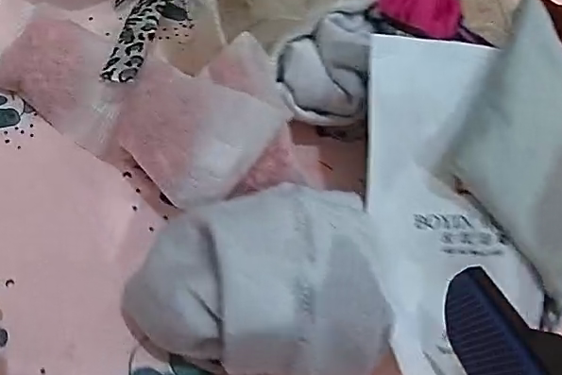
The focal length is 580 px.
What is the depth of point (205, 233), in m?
0.144
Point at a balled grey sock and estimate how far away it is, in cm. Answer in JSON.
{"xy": [262, 297], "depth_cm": 13.4}
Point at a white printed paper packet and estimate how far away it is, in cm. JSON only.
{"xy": [413, 136], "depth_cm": 16.4}
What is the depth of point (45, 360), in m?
0.157
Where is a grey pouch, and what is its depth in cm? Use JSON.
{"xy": [526, 136], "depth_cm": 15.6}
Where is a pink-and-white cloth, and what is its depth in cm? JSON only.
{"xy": [167, 117], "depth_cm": 18.2}
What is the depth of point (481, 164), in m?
0.149
